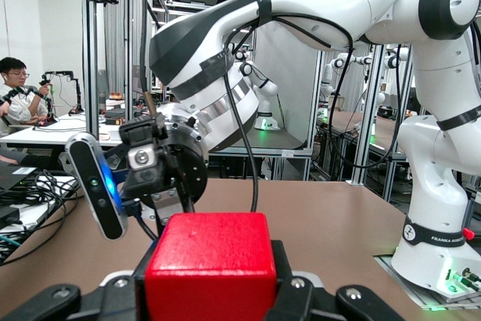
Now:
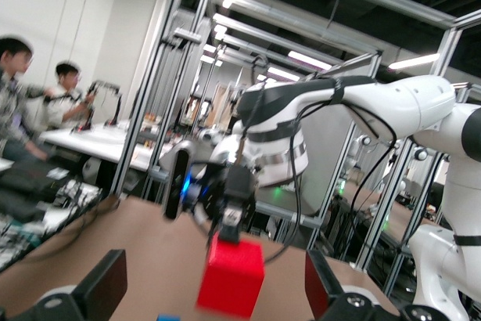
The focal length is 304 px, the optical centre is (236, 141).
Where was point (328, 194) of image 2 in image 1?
[311, 124]
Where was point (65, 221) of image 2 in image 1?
[45, 214]
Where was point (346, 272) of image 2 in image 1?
[344, 190]
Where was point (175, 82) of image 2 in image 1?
[125, 48]
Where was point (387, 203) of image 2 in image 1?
[370, 113]
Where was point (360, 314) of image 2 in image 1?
on the gripper
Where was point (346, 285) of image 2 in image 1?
[345, 201]
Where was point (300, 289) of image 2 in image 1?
[302, 215]
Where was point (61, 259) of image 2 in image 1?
[47, 252]
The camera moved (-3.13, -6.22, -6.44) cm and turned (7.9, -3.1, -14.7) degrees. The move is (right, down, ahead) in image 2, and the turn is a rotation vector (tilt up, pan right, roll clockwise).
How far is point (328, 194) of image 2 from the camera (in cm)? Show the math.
Same point in image 1: (311, 124)
Lens distortion: small
With the camera's turn undone = (311, 124) rotated by (-7.9, 3.1, 14.7) degrees = (326, 188)
Parallax in y = 188 - 194 = -6 px, too small to triangulate
Depth ≈ 208.3 cm
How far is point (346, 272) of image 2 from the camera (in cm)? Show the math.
Same point in image 1: (344, 190)
Lens distortion: small
With the camera's turn undone = (344, 190) rotated by (-7.9, 3.1, 14.7) degrees = (345, 265)
Parallax in y = 265 - 272 = -7 px, too small to triangulate
Depth ≈ 131.4 cm
